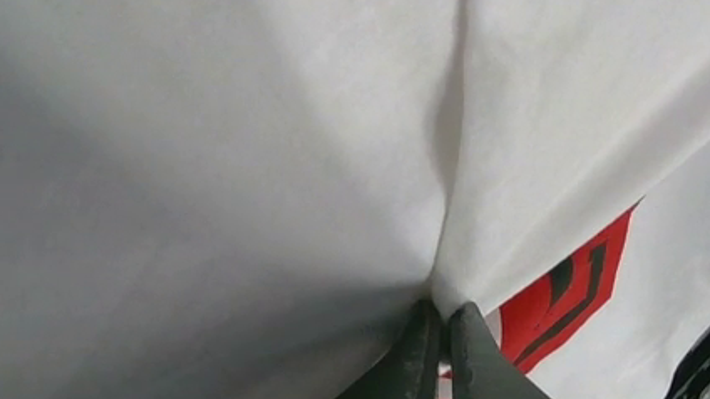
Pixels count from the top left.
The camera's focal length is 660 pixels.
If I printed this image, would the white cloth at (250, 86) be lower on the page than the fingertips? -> no
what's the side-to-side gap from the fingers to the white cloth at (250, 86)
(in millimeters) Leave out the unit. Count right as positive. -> -24
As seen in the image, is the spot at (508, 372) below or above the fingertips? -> below
